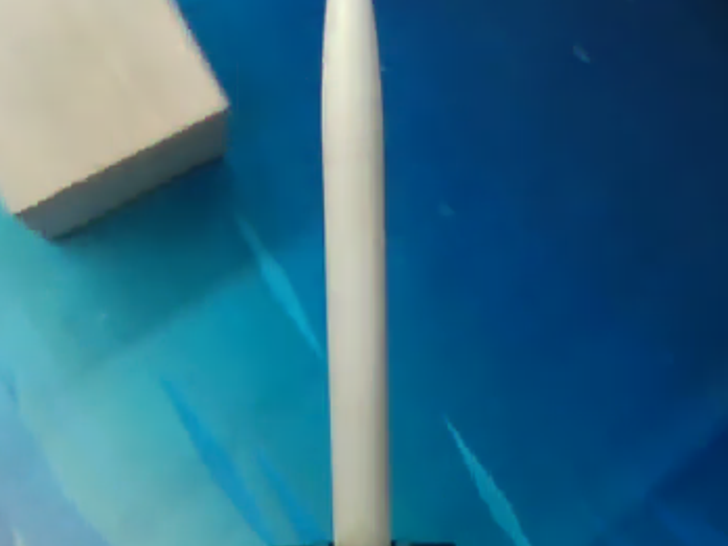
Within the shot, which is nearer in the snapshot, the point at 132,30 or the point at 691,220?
the point at 132,30

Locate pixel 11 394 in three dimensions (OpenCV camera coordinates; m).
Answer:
(-0.108, 0.037, 0.292)

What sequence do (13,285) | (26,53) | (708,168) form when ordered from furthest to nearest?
(708,168), (13,285), (26,53)

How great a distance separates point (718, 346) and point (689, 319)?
1.4cm

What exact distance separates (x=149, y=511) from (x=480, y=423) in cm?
10.8

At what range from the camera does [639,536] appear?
309 mm

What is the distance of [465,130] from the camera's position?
30.5cm

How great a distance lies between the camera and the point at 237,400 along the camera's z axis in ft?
0.978

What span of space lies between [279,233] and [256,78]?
4.9cm

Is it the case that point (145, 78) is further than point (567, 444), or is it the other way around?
point (567, 444)

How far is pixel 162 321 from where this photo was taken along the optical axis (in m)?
0.296

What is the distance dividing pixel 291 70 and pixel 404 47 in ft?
0.121

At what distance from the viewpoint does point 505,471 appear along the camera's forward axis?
1.002ft

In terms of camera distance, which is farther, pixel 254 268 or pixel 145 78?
pixel 254 268

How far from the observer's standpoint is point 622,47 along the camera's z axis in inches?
12.22

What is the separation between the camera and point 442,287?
0.304m

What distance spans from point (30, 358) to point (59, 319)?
1.5 centimetres

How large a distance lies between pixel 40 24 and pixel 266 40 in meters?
0.080

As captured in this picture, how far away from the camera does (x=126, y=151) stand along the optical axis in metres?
0.238

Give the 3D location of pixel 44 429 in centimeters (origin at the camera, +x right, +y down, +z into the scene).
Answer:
(-9.8, 4.8, 29.3)

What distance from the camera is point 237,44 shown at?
0.299 meters

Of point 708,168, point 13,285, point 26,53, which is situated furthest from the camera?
point 708,168

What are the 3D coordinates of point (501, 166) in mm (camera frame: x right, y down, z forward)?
(44, -35, 306)
